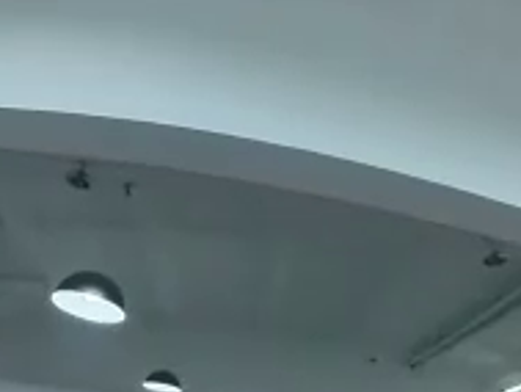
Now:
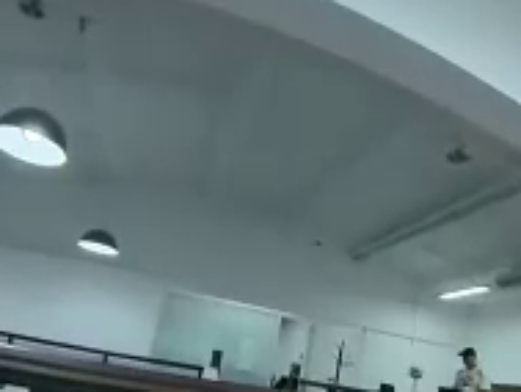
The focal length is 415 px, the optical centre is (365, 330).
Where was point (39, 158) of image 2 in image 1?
[100, 317]
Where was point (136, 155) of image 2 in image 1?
[190, 298]
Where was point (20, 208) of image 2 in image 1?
[85, 355]
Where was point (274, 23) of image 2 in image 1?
[297, 186]
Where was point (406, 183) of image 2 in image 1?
[449, 290]
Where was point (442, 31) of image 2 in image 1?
[453, 163]
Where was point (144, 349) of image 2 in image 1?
out of view
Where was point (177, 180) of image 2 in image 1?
[231, 317]
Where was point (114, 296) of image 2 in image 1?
out of view
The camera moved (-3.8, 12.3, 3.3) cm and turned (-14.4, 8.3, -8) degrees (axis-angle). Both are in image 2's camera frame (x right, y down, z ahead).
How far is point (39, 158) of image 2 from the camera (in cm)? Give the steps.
In image 1: (100, 317)
Lens distortion: too large to triangulate
Depth by eye ≈ 219.1 cm
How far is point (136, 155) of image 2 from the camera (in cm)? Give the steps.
In image 1: (190, 298)
Lens distortion: too large to triangulate
Depth by eye ≈ 459.2 cm
